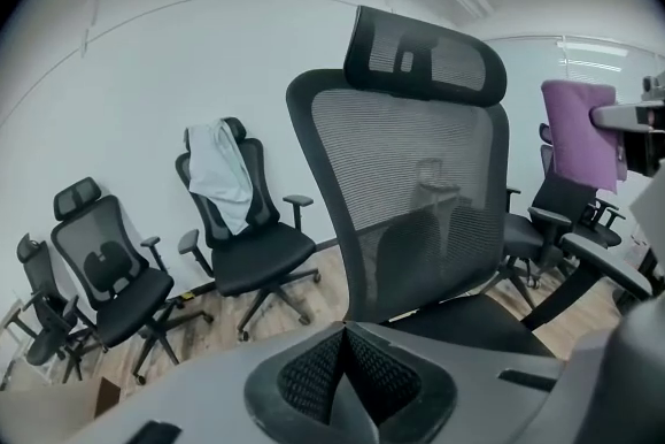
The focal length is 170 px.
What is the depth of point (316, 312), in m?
0.994
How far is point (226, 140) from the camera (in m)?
0.799
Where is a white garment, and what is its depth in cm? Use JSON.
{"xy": [218, 171], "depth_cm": 79.3}
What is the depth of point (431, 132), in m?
0.286
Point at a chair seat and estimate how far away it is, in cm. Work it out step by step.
Location: (246, 263)
Edges: (213, 275), (312, 239)
Size in the image = √((312 − 213)² + (275 − 239)²) = 105 px
Actual size ≈ 50.4 cm
Depth = focal length × actual size / size in the image = 170 × 50.4 / 105 = 81.6 cm
